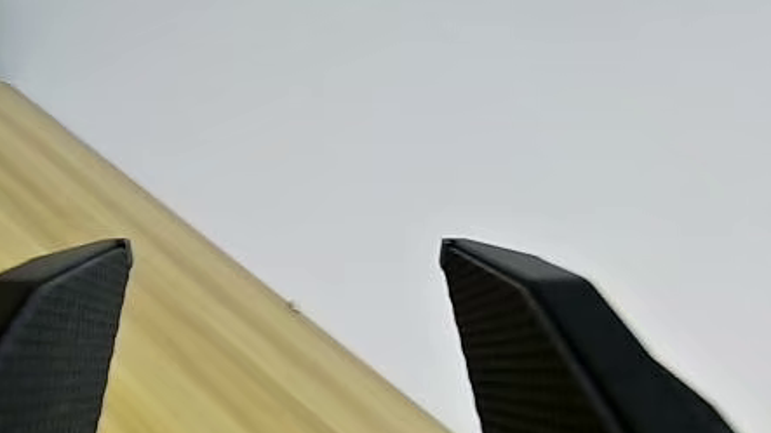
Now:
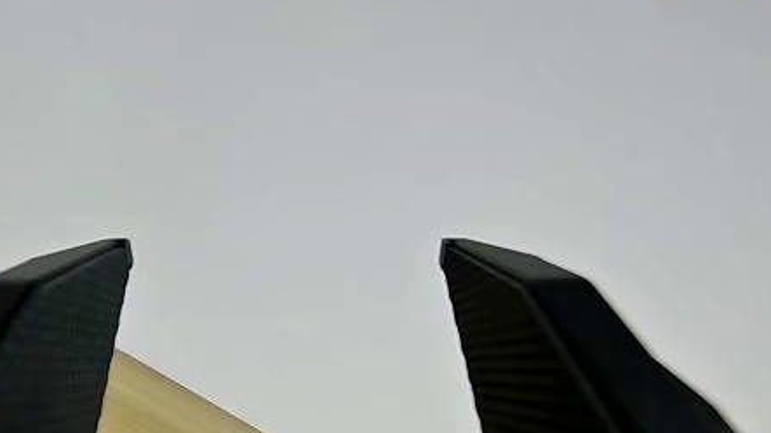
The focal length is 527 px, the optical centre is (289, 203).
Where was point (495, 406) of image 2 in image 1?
on the gripper
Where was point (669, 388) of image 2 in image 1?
on the gripper
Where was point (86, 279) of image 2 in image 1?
on the gripper
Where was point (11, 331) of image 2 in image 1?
on the gripper
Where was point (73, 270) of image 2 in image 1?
on the gripper
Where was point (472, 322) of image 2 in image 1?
on the gripper
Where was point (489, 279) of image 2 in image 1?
on the gripper
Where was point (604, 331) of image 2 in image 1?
on the gripper
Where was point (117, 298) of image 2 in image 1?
on the gripper
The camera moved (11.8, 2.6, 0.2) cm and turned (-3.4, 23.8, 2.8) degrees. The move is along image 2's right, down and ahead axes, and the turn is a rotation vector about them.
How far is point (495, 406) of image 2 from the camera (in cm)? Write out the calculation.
Same point in image 1: it moves with the camera, so can't triangulate
Estimated depth: about 8.1 cm
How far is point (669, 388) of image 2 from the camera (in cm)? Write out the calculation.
Same point in image 1: it moves with the camera, so can't triangulate
Estimated depth: about 5.7 cm
